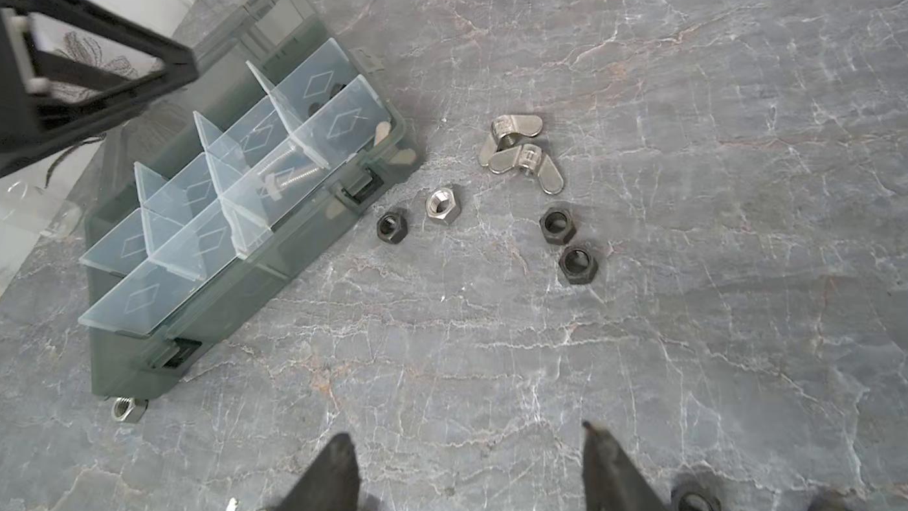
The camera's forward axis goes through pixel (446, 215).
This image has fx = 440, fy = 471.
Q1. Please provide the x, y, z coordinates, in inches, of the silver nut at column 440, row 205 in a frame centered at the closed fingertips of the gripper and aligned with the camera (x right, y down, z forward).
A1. (-0.7, -2.1, 9.5)

